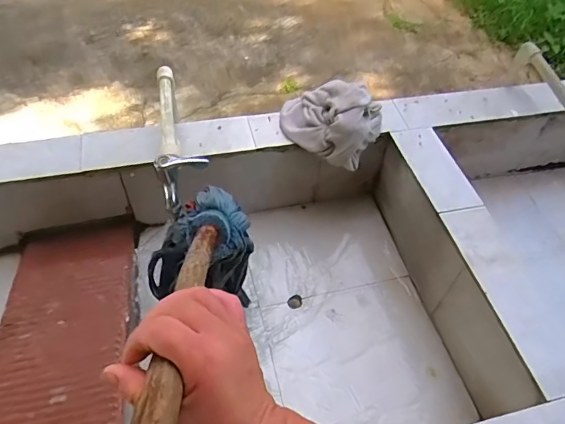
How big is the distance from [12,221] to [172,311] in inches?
25.05

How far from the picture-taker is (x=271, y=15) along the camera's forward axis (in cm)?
265.4

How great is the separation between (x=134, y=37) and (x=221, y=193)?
2.208m

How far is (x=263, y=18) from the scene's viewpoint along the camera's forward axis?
2.645m

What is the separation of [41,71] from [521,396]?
2480 mm

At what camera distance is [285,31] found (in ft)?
8.403

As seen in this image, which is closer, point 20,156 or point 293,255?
point 20,156

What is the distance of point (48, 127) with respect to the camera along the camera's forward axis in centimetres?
198.8

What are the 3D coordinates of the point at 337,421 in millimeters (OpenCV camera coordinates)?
(83, 316, 674)

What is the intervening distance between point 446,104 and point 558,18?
179.6 cm

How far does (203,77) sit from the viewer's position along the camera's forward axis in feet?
7.834

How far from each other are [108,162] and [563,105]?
80.6 centimetres

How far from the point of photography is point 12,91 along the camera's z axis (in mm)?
2155

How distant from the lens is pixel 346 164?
81.1cm

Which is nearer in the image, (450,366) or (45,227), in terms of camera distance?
(450,366)

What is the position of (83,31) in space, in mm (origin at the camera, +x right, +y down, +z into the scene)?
(-1101, -1000, 2455)

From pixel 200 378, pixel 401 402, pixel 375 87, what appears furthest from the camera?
pixel 375 87

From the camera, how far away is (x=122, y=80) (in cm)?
226.4

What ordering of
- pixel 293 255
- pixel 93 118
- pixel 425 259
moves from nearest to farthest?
pixel 425 259, pixel 293 255, pixel 93 118

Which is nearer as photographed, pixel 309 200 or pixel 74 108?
pixel 309 200

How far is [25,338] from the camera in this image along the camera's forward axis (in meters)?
0.640

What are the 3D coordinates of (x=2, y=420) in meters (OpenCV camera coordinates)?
(-0.343, 0.255, 0.542)

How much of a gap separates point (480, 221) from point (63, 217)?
727 mm
